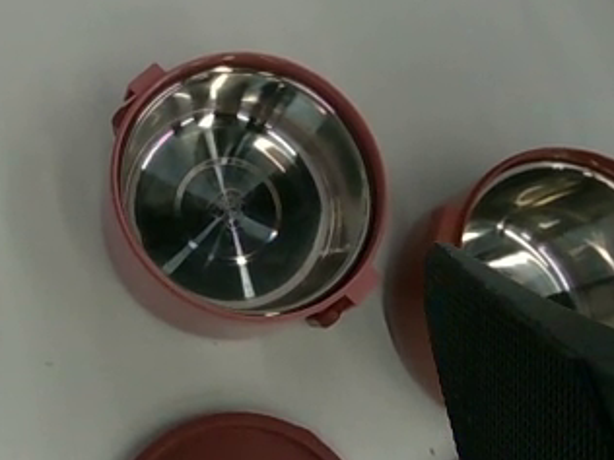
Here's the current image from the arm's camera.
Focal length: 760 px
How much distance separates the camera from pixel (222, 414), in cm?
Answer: That's 40.3 cm.
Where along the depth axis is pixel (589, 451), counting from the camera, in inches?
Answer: About 3.6 in from the camera.
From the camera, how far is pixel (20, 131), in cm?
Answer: The camera is 41.5 cm from pixel (20, 131).
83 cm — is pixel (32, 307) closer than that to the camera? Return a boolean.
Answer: True
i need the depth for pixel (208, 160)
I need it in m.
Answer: Roughly 0.428 m from the viewpoint.
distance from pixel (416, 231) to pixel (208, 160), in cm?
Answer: ~12.3 cm
